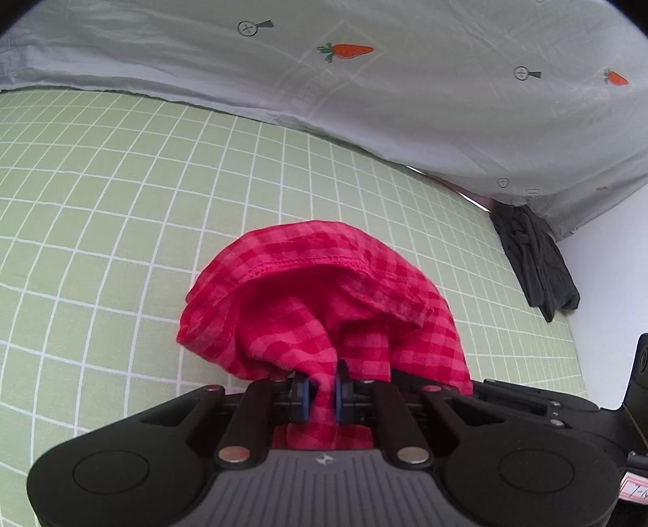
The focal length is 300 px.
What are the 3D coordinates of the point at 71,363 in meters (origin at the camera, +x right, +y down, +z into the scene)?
(-0.191, 0.052, 0.163)

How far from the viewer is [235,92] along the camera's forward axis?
33.6 cm

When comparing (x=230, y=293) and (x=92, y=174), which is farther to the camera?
(x=92, y=174)

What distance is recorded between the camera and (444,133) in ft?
1.327

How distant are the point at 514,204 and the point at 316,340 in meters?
0.675

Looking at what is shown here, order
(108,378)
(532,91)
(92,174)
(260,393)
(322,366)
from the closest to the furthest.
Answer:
(260,393), (322,366), (108,378), (92,174), (532,91)

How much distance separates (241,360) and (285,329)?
29 millimetres

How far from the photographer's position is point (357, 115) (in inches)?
15.19

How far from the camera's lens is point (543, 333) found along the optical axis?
513mm

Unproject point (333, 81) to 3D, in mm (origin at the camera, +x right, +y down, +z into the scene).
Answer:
(13, -287, 332)

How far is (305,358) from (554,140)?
57.7cm

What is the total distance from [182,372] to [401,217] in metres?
0.351

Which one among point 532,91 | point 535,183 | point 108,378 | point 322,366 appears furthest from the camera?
point 535,183

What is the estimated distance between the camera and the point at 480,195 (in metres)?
0.560

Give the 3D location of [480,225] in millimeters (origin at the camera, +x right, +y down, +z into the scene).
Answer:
(326, -144, 554)

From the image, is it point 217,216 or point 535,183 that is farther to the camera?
point 535,183

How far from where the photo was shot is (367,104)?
36.7 cm

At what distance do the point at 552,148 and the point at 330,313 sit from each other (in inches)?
22.19

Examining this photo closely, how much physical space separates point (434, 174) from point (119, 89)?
0.534m

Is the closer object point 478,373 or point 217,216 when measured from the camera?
point 217,216

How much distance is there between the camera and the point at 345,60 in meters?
0.300

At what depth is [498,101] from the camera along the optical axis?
32.6 centimetres

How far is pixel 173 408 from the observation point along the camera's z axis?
7.5 cm
